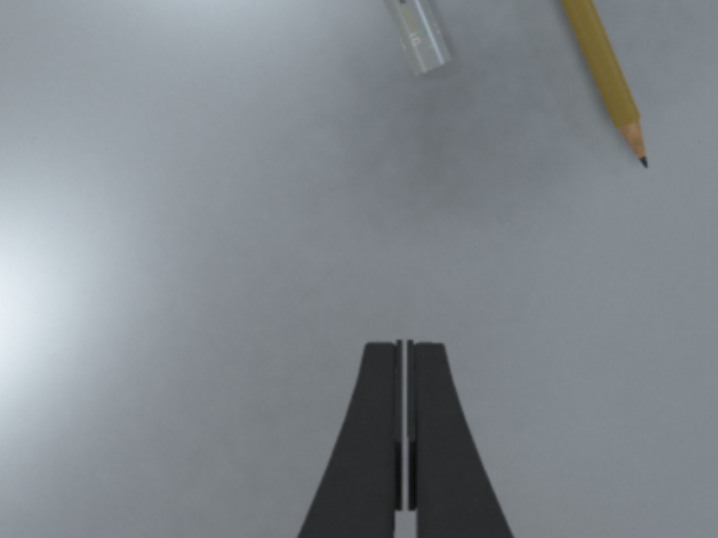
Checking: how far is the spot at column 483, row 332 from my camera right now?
279 mm
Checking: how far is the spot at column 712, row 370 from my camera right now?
274 mm
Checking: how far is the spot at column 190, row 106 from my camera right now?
258 mm
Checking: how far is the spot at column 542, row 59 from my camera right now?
236 mm
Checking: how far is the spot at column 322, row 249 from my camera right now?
274 mm
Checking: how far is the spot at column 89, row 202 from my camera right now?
278 mm
